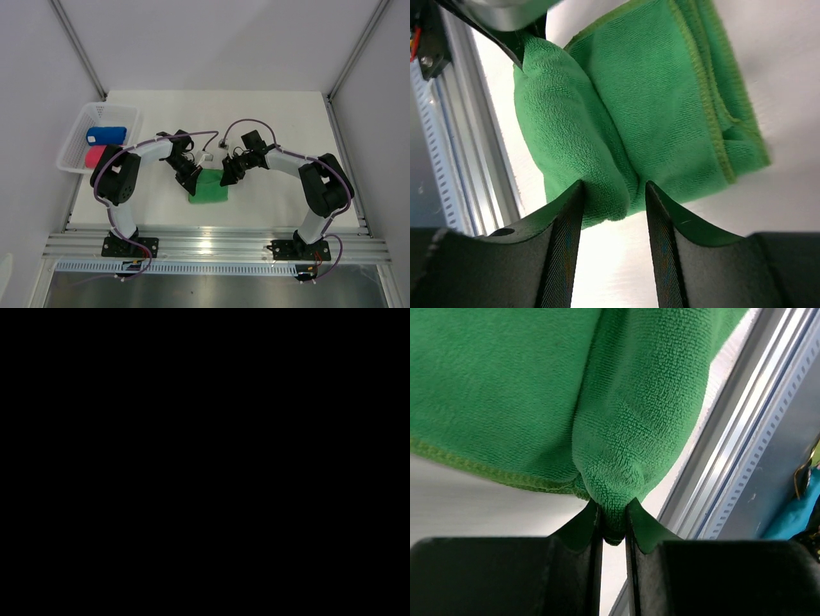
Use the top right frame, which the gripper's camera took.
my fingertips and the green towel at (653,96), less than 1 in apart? no
